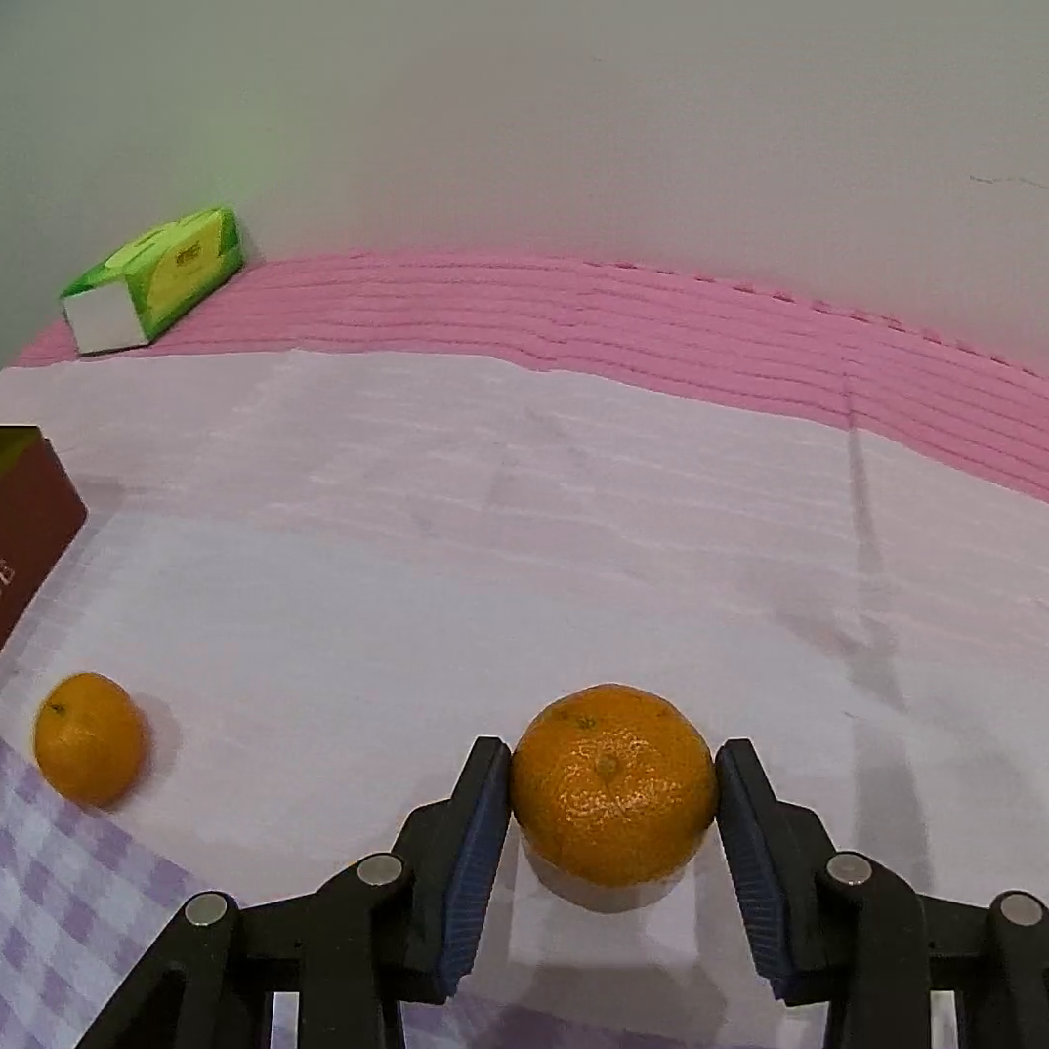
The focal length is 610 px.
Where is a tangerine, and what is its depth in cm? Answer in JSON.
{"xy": [612, 784], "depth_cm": 10.2}
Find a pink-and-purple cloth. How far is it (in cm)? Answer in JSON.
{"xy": [811, 574], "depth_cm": 20.3}
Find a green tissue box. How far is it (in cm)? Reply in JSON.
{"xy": [151, 278], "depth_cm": 28.8}
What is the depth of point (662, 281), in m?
0.34
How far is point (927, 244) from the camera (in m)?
0.30
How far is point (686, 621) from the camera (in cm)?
18.7
